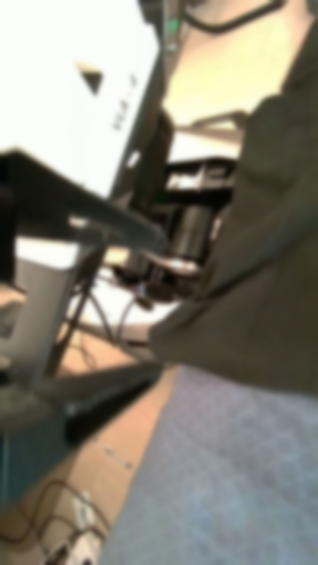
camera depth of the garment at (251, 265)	0.151 m.
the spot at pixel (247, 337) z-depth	0.133 m.
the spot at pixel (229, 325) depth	0.142 m.
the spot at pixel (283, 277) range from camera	0.135 m.
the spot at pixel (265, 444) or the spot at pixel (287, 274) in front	The spot at pixel (265, 444).
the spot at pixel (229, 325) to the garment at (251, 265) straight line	0.035 m.
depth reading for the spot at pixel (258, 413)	0.119 m.
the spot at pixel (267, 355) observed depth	0.123 m.
